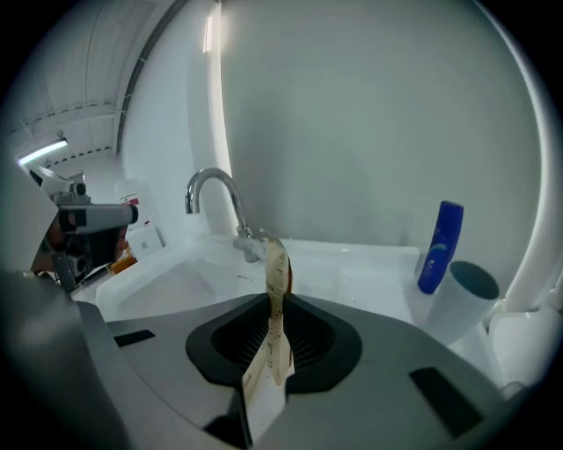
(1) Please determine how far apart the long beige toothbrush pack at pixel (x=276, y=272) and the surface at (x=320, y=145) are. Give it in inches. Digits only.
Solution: 16.4
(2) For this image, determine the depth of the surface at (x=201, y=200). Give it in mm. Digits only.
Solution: 476
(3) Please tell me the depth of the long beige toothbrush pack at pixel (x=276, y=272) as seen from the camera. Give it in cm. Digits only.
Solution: 10.1
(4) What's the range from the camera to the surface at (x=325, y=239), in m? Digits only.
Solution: 0.477
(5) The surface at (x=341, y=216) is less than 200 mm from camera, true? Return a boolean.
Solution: false
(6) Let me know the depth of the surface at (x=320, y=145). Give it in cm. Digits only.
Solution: 36.9
